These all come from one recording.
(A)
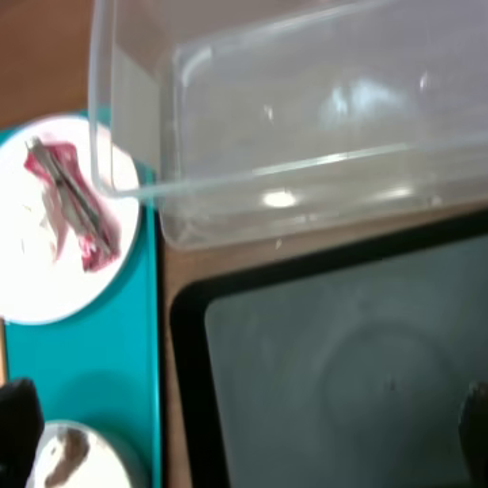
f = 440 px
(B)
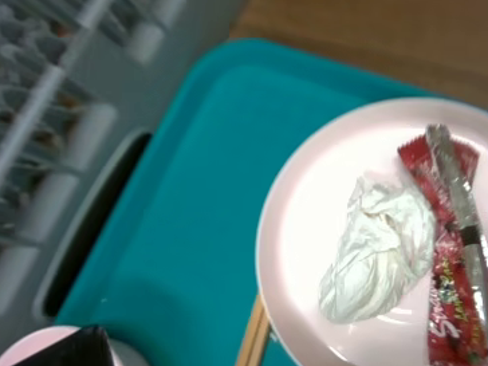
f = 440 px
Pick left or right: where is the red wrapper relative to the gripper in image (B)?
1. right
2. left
1
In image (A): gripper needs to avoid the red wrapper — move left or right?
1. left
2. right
2
